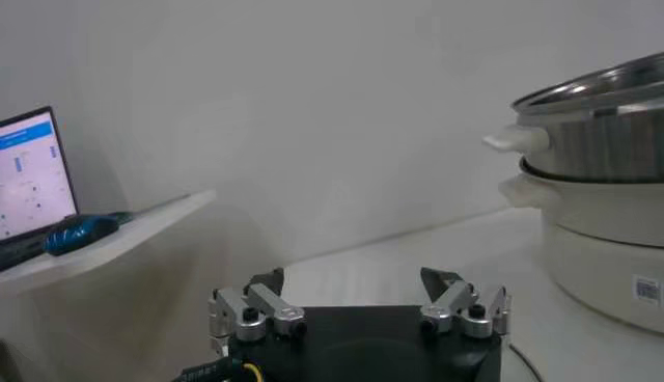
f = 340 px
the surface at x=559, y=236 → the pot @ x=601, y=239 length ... 4.8cm
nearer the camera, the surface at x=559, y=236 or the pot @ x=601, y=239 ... the pot @ x=601, y=239
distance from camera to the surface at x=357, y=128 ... 68.1cm
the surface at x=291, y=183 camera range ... 72.5cm
